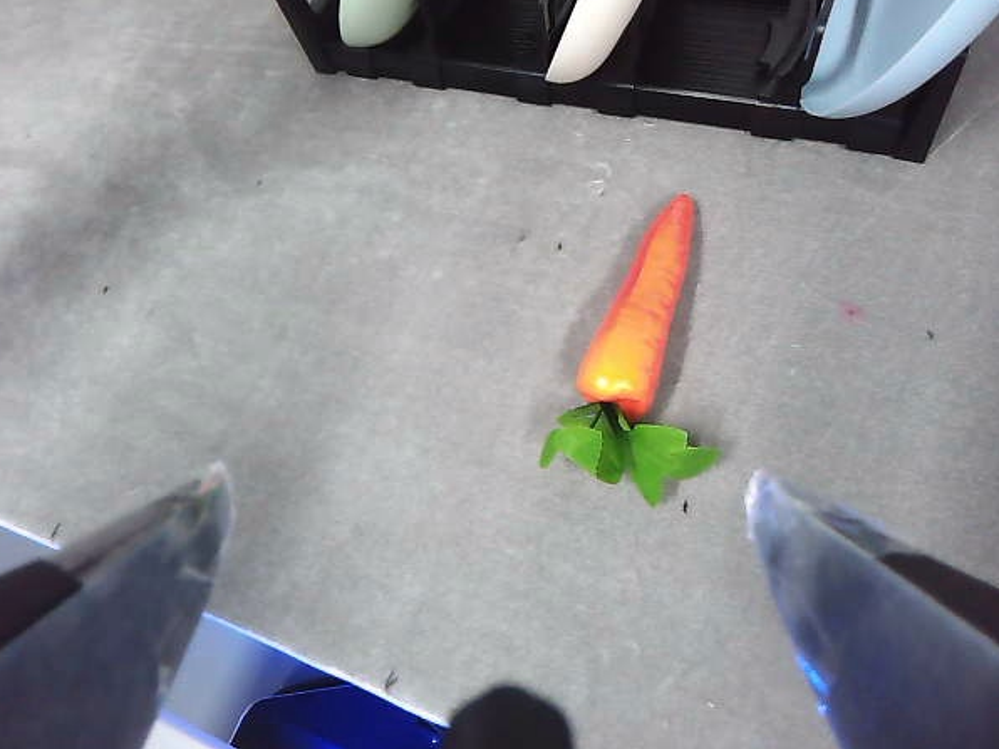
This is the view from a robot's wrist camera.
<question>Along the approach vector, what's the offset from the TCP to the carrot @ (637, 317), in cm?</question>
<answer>About 23.9 cm</answer>
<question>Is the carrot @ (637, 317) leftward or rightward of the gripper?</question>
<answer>Right</answer>
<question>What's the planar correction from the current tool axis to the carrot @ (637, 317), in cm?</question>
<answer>7.1 cm to the right, 5.0 cm down</answer>
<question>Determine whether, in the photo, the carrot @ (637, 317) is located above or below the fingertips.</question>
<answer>Above</answer>
